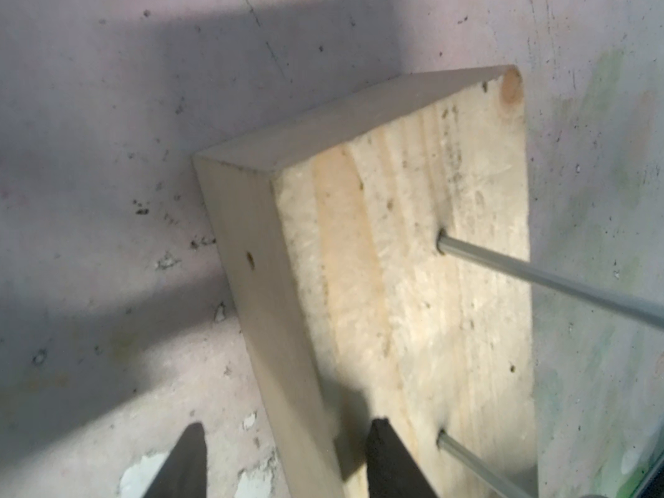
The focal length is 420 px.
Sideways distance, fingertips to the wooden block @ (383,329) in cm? 2.2 to the right
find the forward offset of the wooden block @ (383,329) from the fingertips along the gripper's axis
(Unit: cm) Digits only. 0.8
